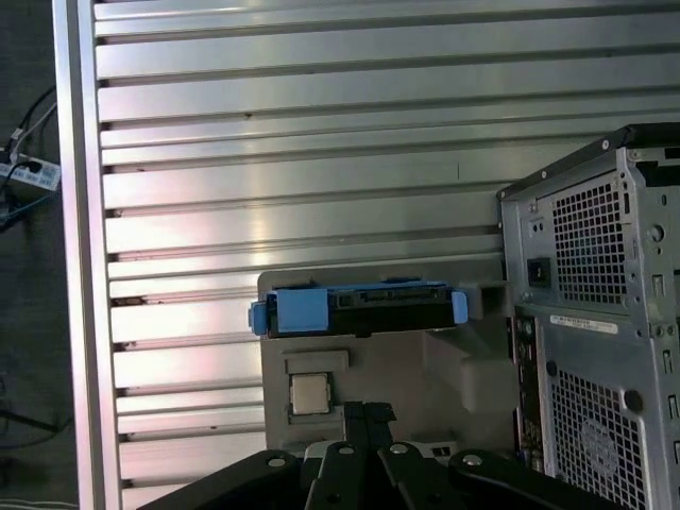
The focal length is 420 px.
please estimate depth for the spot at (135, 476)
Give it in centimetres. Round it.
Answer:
37
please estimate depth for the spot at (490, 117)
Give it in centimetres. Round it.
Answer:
39
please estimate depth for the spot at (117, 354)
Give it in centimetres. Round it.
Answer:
37
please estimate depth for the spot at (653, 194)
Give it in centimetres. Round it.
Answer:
21
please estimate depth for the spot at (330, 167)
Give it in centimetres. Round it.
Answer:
38
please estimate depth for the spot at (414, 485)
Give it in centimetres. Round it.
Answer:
10
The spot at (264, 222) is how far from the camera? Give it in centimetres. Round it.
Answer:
38
